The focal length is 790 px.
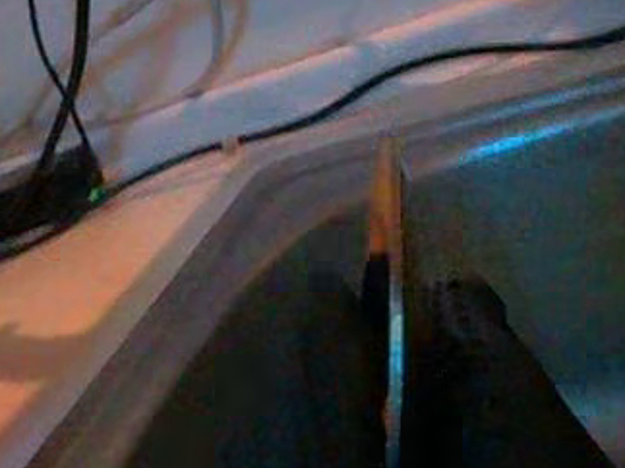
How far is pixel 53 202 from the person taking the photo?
488 millimetres

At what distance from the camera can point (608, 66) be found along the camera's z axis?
35.5 cm

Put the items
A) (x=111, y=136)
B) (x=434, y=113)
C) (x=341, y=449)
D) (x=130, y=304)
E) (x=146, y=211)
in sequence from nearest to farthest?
(x=341, y=449) < (x=130, y=304) < (x=434, y=113) < (x=146, y=211) < (x=111, y=136)

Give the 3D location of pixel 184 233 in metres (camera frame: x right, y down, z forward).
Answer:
(-0.064, 0.000, 0.391)

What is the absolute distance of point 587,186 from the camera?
0.33 meters

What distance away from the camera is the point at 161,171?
48.2 cm

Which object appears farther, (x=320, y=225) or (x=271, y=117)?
(x=271, y=117)

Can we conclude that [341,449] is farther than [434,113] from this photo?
No

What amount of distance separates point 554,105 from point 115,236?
23.9cm

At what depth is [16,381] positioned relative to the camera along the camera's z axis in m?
0.31

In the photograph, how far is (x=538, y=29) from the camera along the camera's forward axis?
0.39 meters

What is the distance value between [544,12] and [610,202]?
0.11m

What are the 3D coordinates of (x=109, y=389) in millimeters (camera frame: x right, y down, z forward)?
(-72, 55, 276)

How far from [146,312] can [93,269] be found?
0.274ft

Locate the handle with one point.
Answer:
(387, 234)

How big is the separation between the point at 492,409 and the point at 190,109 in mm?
435

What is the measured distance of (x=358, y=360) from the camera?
7.1 centimetres

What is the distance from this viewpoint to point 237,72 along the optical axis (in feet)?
1.54
